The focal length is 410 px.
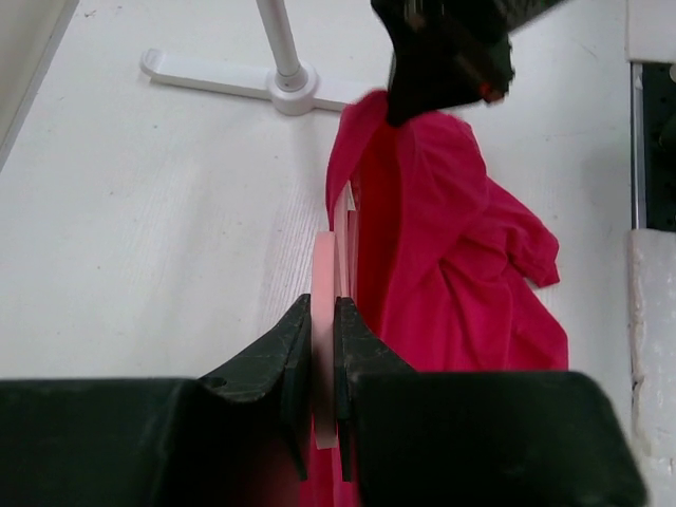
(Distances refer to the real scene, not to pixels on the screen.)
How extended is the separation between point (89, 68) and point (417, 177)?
447 millimetres

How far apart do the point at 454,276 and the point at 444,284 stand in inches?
0.52

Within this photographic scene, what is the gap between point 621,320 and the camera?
15.09 inches

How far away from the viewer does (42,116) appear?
0.500 metres

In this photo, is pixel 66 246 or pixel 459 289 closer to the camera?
pixel 459 289

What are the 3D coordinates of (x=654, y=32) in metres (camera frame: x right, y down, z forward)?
(0.360, -0.261, 0.472)

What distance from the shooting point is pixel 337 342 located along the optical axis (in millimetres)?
102

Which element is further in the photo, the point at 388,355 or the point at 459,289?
the point at 459,289

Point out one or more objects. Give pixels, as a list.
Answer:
- hanger (324,269)

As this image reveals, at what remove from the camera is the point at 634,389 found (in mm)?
365

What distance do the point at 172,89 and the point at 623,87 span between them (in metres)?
0.521

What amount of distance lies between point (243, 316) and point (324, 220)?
128 mm

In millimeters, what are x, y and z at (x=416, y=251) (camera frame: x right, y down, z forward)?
(68, -7, 375)

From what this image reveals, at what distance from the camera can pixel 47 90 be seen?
512 mm

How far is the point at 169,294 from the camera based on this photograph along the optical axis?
42.3 cm

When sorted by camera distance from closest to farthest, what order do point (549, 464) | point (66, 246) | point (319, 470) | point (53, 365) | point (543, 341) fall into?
point (549, 464) < point (319, 470) < point (543, 341) < point (53, 365) < point (66, 246)

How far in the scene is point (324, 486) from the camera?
32.1 cm

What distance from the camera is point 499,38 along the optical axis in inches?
8.66
